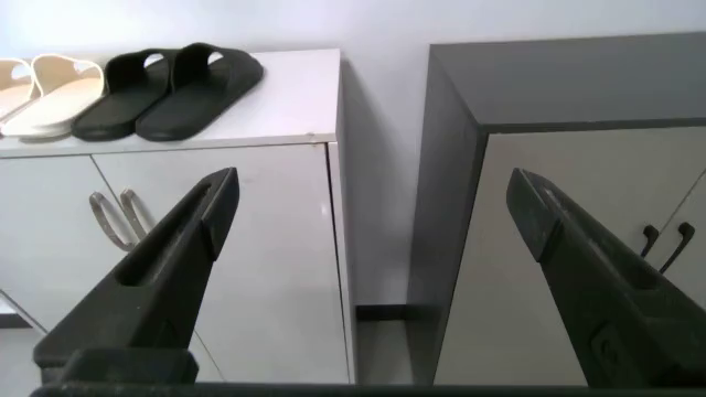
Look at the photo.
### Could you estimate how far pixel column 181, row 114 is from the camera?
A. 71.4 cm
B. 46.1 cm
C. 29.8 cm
B.

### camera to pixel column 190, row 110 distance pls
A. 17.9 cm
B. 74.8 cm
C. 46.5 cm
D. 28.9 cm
C.

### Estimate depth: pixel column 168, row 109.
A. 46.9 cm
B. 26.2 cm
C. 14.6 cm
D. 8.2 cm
A.

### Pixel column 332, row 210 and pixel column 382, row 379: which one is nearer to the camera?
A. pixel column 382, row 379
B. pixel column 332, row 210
B.

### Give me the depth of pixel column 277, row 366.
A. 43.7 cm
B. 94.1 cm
B.

